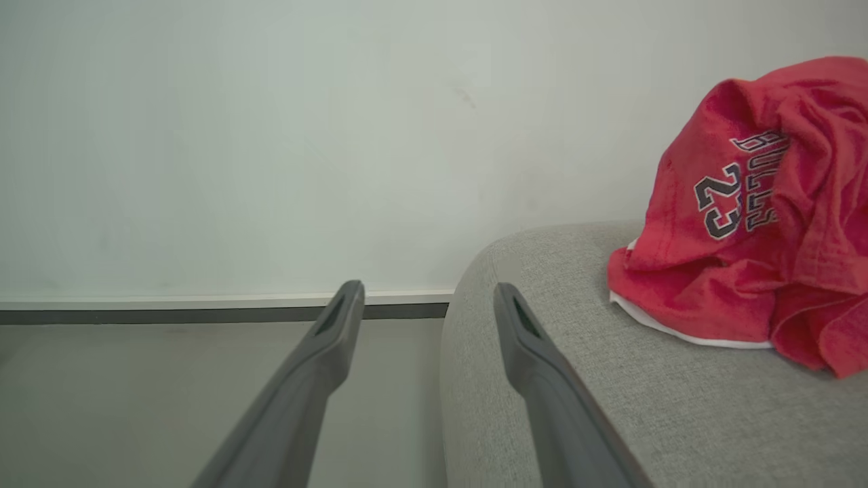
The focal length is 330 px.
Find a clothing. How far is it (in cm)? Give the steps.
Location: (742, 270)
Endpoints: (738, 80), (738, 341)
Span in the image = 341 - 80 = 261 px
True span ≈ 13.9 cm
Distance = focal length × true span / span in the image = 330 × 13.9 / 261 = 17.6 cm
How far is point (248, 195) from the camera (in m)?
0.530
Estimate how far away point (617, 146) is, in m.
0.513
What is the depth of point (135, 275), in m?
0.602
